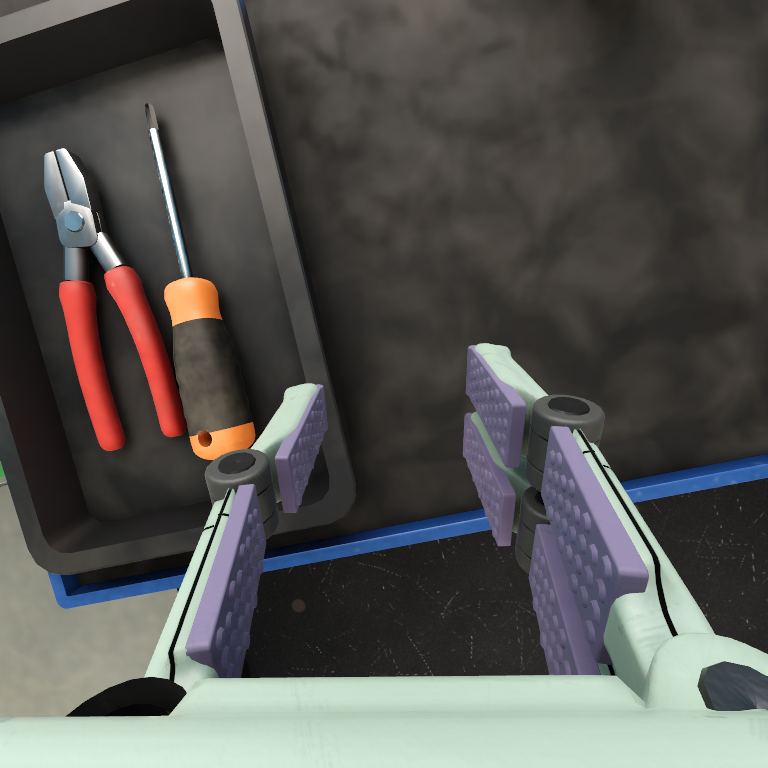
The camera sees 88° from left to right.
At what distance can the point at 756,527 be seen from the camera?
1.099 ft

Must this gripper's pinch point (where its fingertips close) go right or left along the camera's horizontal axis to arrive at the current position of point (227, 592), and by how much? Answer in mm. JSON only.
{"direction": "left", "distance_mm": 29}

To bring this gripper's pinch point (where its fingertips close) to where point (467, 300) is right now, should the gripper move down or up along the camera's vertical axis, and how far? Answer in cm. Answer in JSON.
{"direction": "up", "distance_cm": 6.3}

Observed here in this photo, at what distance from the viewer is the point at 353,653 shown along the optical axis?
0.372 metres

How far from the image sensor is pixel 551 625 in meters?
0.075

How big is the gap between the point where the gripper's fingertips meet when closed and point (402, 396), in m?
0.109

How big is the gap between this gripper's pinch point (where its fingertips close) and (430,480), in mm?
123

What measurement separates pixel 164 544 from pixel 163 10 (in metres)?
0.288

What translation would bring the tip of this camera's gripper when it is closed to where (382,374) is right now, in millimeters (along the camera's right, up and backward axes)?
(-5, 20, -108)

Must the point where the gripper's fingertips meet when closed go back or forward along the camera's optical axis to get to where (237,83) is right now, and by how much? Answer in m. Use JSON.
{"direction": "forward", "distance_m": 0.070}

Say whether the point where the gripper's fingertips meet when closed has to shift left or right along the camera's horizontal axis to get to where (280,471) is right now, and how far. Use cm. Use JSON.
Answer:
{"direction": "left", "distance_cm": 3.0}

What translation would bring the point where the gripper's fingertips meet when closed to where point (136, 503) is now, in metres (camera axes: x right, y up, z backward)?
(-0.162, -0.062, -0.123)

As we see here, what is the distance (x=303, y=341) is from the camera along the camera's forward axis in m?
0.209

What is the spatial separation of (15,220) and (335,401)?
22.9 centimetres

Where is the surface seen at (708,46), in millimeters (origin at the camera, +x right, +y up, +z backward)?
(172, 179, -209)

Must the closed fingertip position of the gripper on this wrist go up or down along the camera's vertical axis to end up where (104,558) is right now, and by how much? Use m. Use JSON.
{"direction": "down", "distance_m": 0.087}

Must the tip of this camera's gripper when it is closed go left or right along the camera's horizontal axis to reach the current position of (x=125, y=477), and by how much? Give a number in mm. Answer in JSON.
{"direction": "left", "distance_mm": 168}

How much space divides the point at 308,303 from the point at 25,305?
0.611 feet

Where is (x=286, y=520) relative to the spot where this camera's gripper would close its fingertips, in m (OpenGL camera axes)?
(-0.058, -0.061, -0.089)

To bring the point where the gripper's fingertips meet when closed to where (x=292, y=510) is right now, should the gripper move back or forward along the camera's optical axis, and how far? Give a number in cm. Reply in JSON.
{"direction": "back", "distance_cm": 2.4}
